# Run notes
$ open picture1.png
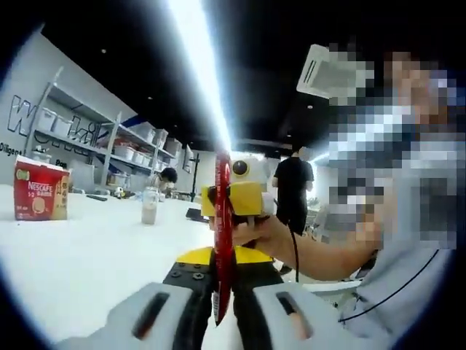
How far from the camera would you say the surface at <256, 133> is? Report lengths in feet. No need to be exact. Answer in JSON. {"value_ft": 14}
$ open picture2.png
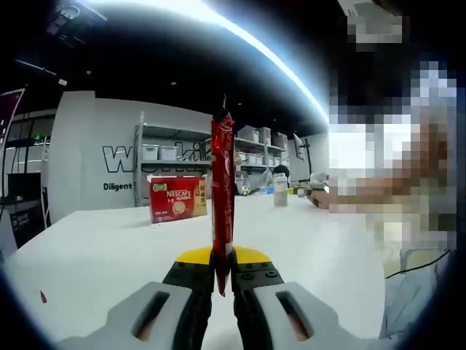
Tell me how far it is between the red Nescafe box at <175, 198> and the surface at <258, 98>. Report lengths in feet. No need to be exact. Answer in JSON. {"value_ft": 11}
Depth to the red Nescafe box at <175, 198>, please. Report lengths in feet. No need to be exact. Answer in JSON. {"value_ft": 2}
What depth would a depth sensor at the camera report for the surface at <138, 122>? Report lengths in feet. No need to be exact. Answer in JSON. {"value_ft": 8}
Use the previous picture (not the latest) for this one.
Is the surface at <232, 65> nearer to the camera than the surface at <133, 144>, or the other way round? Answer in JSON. {"value": "surface at <232, 65>"}
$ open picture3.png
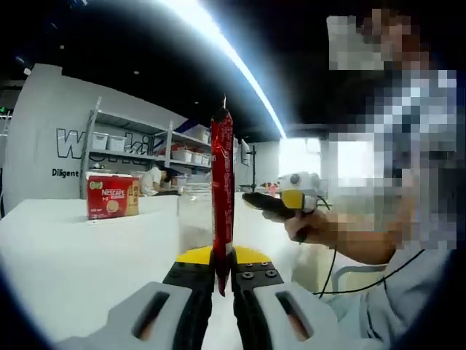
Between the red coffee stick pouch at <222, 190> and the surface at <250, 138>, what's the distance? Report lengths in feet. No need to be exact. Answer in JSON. {"value_ft": 20}
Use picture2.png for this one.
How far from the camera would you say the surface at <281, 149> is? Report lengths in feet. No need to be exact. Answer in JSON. {"value_ft": 15}
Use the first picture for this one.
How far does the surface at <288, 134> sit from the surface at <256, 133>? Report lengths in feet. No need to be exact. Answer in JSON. {"value_ft": 3}
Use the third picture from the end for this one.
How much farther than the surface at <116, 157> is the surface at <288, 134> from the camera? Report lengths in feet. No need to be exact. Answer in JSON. {"value_ft": 5}
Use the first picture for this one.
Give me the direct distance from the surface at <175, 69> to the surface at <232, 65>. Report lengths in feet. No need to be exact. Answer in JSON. {"value_ft": 3}
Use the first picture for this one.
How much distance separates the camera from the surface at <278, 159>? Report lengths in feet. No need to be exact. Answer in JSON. {"value_ft": 17}
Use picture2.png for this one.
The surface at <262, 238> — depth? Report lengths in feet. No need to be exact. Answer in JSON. {"value_ft": 1}
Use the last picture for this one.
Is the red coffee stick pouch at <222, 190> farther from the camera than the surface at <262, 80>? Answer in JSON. {"value": false}
